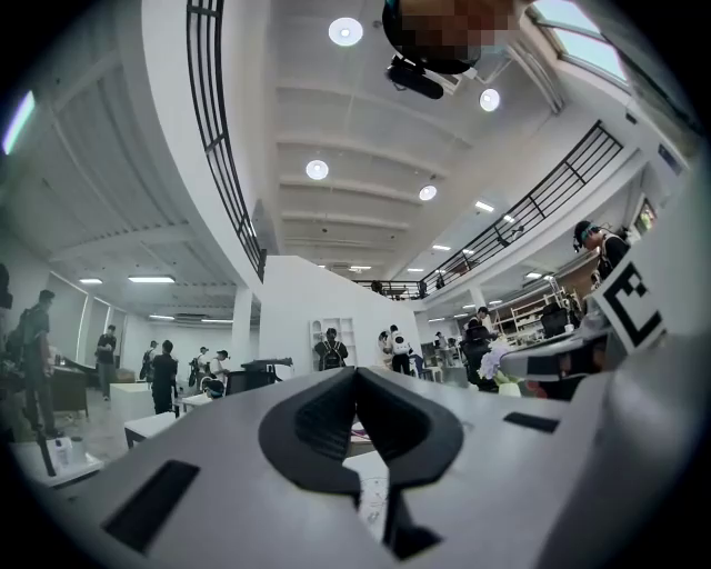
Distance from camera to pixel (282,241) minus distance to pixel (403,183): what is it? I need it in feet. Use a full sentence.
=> The extra depth of pixel (282,241) over pixel (403,183) is 4.5 ft.
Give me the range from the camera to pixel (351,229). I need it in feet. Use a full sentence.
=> From the lens, pixel (351,229) is about 25.9 ft away.
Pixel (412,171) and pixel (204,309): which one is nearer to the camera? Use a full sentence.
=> Between pixel (412,171) and pixel (204,309), the one more in the foreground is pixel (204,309).
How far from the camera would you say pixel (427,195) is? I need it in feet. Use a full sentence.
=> The camera's distance to pixel (427,195) comes out to 14.9 ft.
